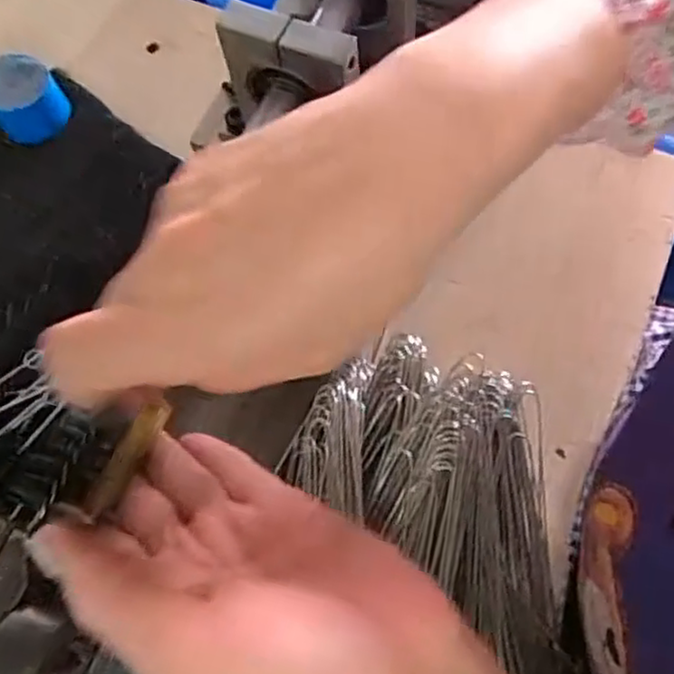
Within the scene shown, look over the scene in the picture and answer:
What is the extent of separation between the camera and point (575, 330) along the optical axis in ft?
1.37

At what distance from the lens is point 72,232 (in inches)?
18.27

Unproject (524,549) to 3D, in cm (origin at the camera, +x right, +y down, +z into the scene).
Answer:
(10.0, 11.3, 36.0)

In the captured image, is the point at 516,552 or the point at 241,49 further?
the point at 516,552

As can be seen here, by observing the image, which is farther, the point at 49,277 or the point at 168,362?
the point at 49,277

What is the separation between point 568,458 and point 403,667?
229 mm

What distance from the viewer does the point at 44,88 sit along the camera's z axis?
18.17 inches

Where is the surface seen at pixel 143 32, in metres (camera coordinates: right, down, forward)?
(-0.148, -0.235, 0.526)

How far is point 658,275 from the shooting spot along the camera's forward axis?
1.407 feet

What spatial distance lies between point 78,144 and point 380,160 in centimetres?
37.0

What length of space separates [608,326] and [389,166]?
291 millimetres

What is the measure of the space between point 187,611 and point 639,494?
0.18m

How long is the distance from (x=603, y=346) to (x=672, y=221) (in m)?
0.10

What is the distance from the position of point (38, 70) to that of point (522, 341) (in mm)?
367

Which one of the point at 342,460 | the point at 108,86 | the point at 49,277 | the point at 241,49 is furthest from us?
the point at 108,86

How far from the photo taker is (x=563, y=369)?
1.332 feet

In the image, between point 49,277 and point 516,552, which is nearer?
point 516,552

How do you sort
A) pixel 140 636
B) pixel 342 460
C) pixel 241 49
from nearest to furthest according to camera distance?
pixel 140 636 → pixel 241 49 → pixel 342 460

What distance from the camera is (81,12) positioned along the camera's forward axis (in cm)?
52.8

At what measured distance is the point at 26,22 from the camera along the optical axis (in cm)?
52.1

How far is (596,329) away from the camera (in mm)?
418

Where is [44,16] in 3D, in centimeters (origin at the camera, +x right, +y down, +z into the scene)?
(-22.2, -24.4, 52.4)

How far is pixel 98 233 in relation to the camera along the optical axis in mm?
460
